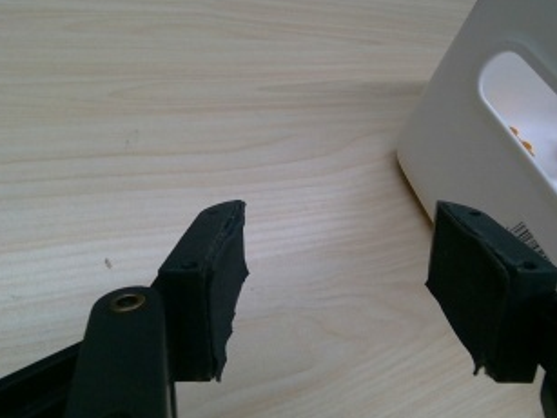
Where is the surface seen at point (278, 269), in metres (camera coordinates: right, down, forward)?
(0.000, 0.032, 0.209)

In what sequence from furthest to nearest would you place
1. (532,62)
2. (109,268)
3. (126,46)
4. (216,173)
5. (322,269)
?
1. (126,46)
2. (216,173)
3. (322,269)
4. (109,268)
5. (532,62)

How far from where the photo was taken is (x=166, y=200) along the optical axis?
21.9cm

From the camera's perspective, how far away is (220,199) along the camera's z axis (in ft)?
0.75

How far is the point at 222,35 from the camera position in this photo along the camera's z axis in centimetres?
31.6

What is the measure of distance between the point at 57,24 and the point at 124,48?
0.05 metres

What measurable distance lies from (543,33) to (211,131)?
0.18m

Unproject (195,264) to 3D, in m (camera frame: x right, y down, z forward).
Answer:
(-0.016, 0.011, 0.077)

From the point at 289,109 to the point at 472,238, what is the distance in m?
0.22

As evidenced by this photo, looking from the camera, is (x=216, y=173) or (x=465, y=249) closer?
(x=465, y=249)

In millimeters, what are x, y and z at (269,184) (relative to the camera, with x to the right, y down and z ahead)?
(-5, -15, 241)

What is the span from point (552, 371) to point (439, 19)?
1.507ft

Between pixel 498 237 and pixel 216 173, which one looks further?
pixel 216 173

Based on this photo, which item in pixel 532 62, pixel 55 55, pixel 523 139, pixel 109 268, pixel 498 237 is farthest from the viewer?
pixel 523 139

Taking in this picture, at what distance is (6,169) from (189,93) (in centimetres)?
11.5

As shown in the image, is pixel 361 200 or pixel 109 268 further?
pixel 361 200

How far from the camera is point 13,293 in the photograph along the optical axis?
0.579ft

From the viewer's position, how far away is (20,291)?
177 mm

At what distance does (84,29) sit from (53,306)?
0.662 ft

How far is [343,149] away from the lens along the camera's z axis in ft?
0.90

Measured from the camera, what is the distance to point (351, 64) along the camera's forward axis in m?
0.34

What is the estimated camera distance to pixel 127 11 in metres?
0.31

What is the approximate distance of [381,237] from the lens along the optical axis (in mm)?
237
